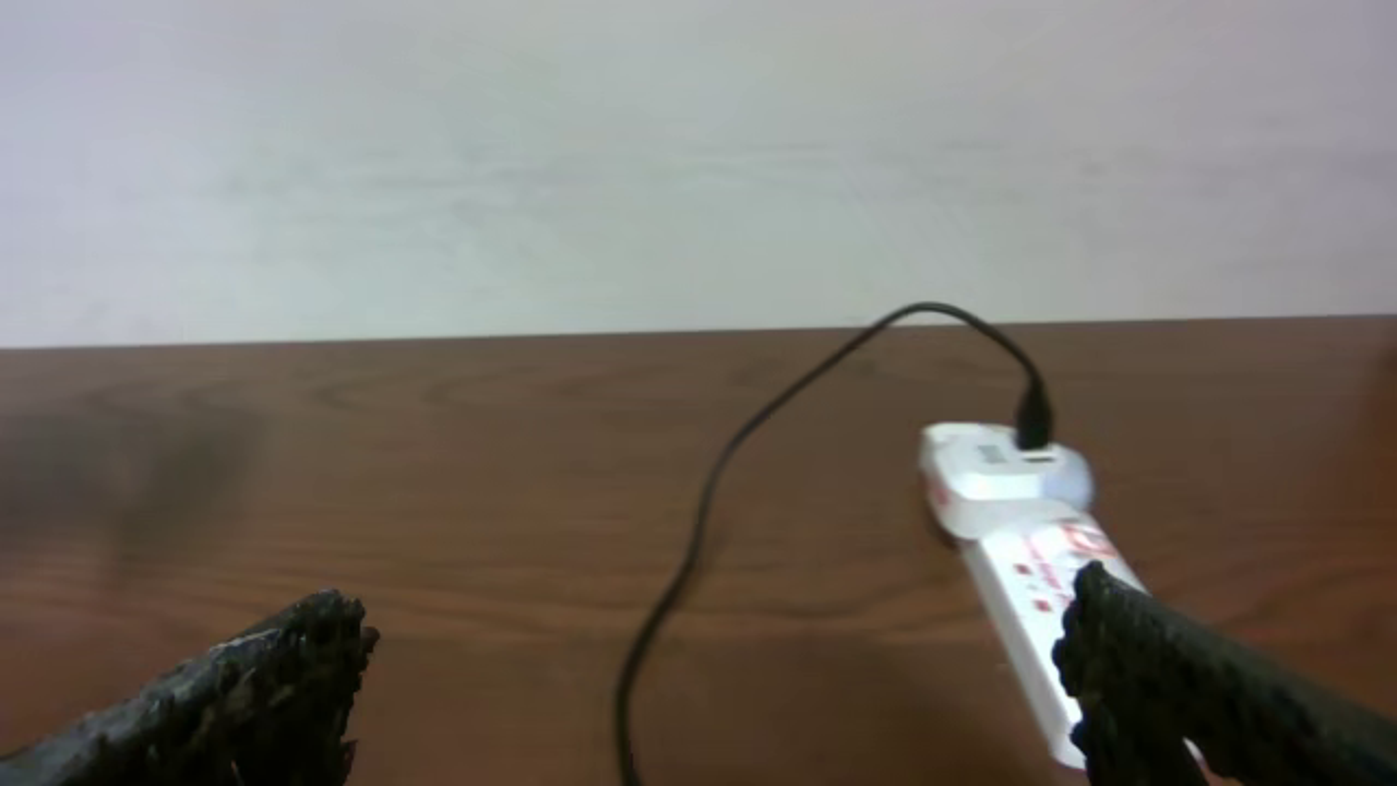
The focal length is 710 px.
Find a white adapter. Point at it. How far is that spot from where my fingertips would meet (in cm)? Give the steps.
Where the fingertips would meet: at (690, 650), depth ≈ 9.5 cm
White adapter: at (1007, 492), depth ≈ 32.6 cm
Forward = object depth − fingertip depth = 32.6 − 9.5 = 23.1 cm
Right of the fingertips ≈ 14.6 cm
Down from the fingertips ≈ 1.3 cm
Distance = √(forward² + right² + down²) = √(23.1² + 14.6² + 1.3²) = 27.4 cm
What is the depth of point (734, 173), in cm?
56.5
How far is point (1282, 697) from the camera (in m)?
0.063
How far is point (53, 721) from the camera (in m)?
0.300
